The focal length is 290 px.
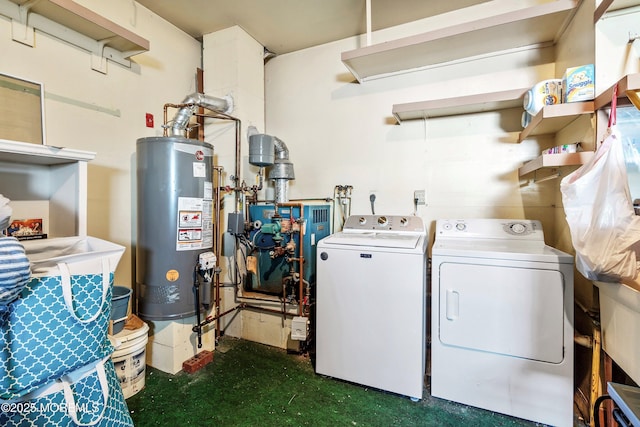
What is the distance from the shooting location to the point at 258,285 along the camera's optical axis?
2.55 metres

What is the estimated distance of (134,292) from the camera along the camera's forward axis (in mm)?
2293

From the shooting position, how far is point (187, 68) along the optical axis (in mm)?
2744

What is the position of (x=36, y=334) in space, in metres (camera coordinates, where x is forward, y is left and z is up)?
(1.01, 0.99, -0.42)

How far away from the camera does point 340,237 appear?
84.2 inches

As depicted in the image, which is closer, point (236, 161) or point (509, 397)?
point (509, 397)

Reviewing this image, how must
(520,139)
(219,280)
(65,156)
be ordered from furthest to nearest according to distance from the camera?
(219,280)
(520,139)
(65,156)

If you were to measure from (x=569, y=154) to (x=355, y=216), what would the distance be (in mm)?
1445

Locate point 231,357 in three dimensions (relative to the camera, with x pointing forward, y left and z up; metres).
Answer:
(2.31, 0.71, -1.16)

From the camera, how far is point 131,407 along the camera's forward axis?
171 cm

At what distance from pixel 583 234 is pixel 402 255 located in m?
0.85

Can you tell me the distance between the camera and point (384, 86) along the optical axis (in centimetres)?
260

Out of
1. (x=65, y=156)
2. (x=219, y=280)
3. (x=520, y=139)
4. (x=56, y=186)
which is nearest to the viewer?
(x=65, y=156)

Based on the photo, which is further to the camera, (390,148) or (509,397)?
(390,148)

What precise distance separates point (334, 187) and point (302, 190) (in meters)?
0.35

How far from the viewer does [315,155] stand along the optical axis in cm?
291

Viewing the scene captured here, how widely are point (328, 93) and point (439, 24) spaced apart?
3.56 ft

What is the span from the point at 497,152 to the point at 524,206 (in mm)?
458

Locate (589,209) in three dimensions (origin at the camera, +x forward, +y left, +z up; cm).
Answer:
(125, -117, 2)

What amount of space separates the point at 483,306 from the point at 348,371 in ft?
3.20

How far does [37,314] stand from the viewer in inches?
40.1

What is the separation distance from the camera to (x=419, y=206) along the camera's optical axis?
8.17 ft

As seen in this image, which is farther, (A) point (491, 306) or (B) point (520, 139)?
(B) point (520, 139)
